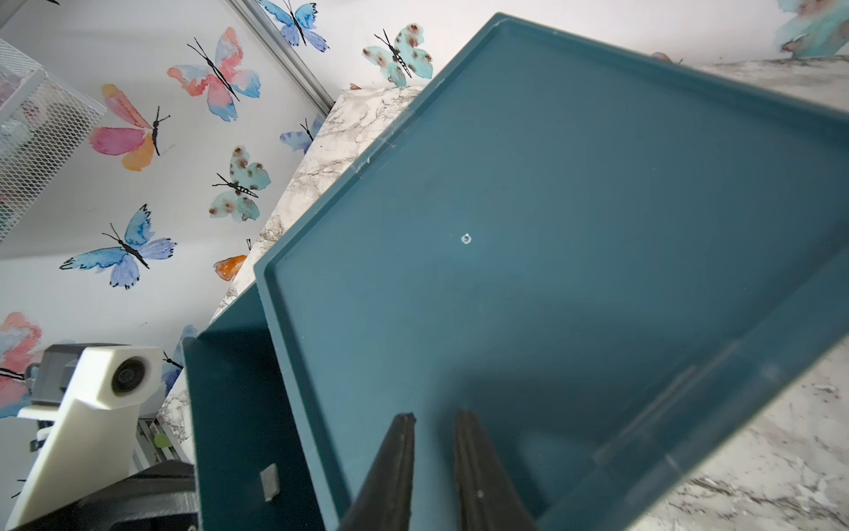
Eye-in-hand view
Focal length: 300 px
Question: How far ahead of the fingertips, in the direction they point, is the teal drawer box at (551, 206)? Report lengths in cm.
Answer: 5.3 cm.

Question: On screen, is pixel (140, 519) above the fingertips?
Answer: No.

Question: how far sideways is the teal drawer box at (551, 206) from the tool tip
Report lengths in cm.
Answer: Right: 4.9 cm.

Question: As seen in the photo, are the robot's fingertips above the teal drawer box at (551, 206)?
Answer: No.

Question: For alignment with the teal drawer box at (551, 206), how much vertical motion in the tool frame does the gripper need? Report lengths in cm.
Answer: Up: 5.4 cm.

